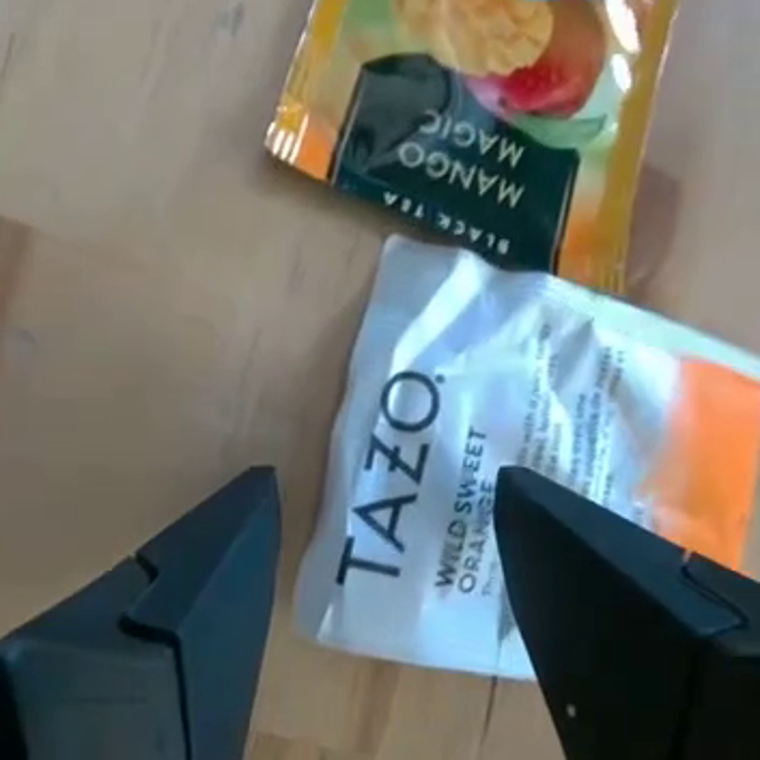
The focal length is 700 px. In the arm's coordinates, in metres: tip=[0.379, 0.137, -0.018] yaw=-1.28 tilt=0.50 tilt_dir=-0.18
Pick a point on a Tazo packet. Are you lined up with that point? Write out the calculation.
Tazo packet: pixel (470, 395)
Where the gripper would land: (399, 492)
Error right in the image ~ 0.007 m
Error up in the image ~ 0.014 m
Image right, in the arm's axes = (cos(yaw), sin(yaw)) = (cos(-1.28), sin(-1.28)) = (0.287, -0.958)
Image up, in the arm's axes = (-sin(yaw), cos(yaw)) = (0.958, 0.287)
Move = error right * image right + error up * image up = 0.007 * (0.287, -0.958) + 0.014 * (0.958, 0.287) = (0.015, -0.003) m
New position = tip + move = (0.379, 0.137) + (0.015, -0.003) = (0.394, 0.134) m
Length of the move = sqrt(0.015**2 + (-0.003)**2) = 0.015 m
Lined up (within 0.02 m)? 0.015 < 0.02, so yes
